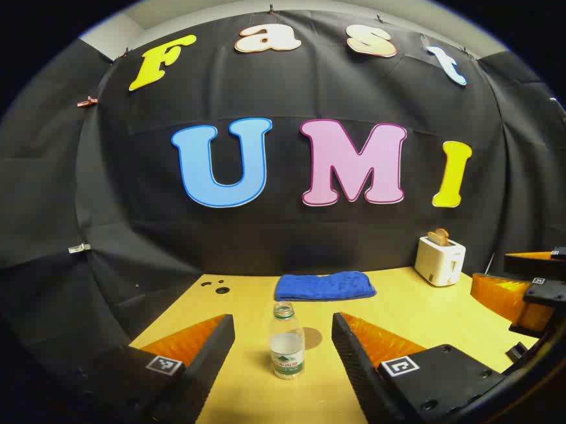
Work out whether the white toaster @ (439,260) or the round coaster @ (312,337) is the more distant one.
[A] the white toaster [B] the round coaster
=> A
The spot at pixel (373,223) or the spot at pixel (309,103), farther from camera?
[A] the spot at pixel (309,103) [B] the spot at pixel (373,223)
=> B
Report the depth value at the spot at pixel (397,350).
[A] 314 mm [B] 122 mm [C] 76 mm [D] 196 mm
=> C
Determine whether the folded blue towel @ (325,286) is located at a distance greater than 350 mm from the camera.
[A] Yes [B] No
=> A
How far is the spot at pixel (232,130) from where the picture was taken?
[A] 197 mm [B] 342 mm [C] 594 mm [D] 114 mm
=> C
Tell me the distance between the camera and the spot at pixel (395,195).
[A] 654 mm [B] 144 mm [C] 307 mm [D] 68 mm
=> A
